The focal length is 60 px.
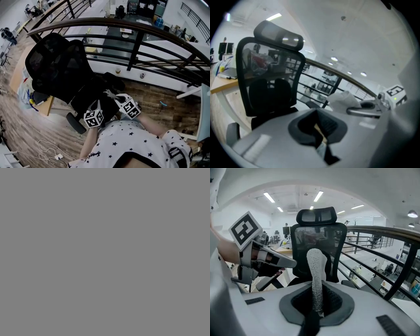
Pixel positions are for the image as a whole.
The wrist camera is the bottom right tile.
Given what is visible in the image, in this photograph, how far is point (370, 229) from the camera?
1.313 ft

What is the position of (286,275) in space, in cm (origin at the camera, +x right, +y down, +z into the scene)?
(-36.8, 29.1, 70.8)

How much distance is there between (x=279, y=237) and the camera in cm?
540.7

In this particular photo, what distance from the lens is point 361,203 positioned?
284.6 centimetres

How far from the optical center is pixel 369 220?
3.252m

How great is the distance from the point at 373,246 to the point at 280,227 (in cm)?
741.5

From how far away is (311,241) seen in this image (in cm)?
52.5

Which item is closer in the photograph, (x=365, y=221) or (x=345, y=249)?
(x=345, y=249)

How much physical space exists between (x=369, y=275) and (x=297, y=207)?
7302mm

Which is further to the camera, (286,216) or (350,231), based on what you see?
(286,216)

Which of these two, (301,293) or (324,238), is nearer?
(301,293)

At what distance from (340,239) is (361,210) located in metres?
5.799

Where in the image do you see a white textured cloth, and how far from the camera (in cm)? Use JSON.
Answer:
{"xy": [315, 268], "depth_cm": 10.1}

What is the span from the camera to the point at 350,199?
9.253ft

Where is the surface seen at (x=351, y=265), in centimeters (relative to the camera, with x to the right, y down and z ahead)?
(126.8, 47.1, 184.8)

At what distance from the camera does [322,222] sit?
18.84 inches

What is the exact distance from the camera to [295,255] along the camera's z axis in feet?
1.879

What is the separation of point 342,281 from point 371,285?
1.528 feet
